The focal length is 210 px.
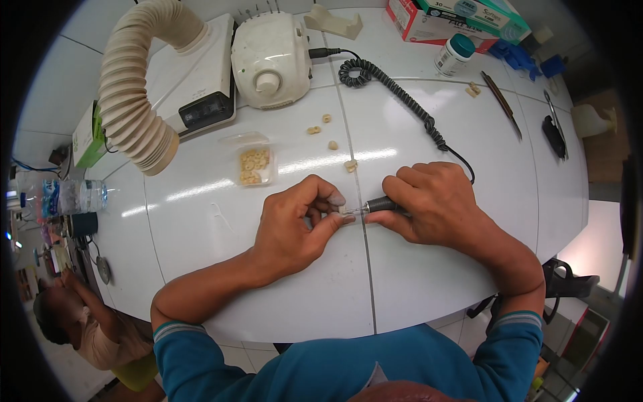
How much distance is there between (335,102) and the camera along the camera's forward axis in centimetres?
26.7

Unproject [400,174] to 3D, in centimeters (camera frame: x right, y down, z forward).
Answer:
(9.8, -4.2, 24.0)

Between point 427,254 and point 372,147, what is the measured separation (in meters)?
0.175

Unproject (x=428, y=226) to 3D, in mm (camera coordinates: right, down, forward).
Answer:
(119, 21, 207)

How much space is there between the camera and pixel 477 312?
3.173 feet

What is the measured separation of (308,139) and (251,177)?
0.097 metres

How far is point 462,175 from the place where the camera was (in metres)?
0.203

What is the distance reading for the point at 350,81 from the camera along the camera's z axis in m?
0.254

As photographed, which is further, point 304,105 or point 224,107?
point 304,105

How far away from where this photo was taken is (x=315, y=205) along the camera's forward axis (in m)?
0.264

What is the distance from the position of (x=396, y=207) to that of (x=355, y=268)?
0.106 metres

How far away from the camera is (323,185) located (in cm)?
22.3

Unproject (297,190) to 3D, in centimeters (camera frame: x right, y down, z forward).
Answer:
(-2.5, -1.8, 21.2)

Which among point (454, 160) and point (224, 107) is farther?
point (454, 160)

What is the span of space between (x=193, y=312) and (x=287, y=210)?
9.13 inches

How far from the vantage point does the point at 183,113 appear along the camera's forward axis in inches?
8.63

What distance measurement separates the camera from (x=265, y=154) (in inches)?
10.82

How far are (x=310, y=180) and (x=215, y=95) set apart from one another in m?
0.173

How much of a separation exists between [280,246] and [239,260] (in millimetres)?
81

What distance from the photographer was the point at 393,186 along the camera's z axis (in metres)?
0.228
